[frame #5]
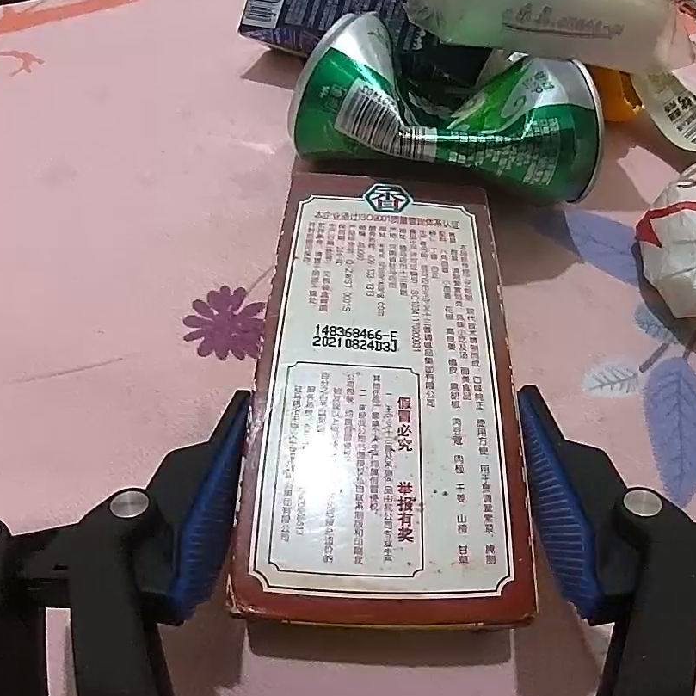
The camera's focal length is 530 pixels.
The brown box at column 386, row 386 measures 57 mm across.
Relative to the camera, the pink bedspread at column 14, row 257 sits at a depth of 150 mm.
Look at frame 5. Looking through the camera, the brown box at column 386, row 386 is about 114 mm away.
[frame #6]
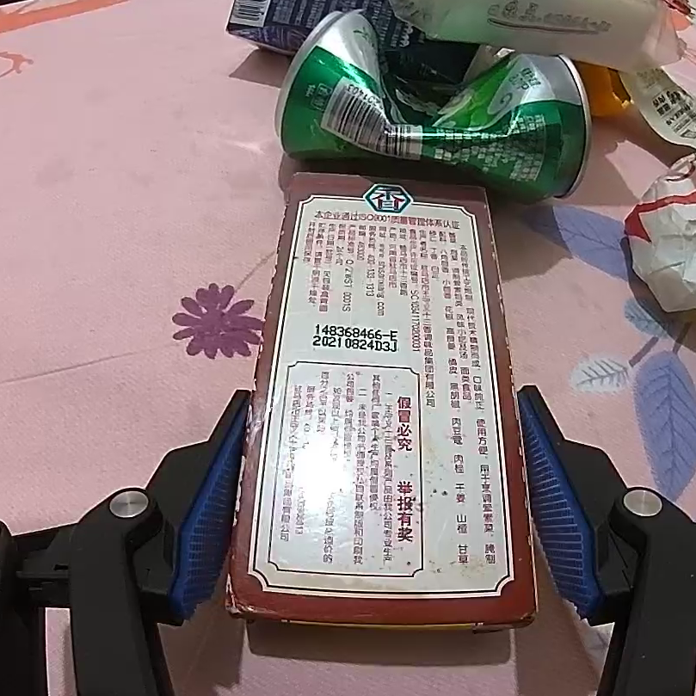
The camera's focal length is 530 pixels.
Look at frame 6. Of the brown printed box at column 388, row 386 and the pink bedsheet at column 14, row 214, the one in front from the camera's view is the brown printed box.
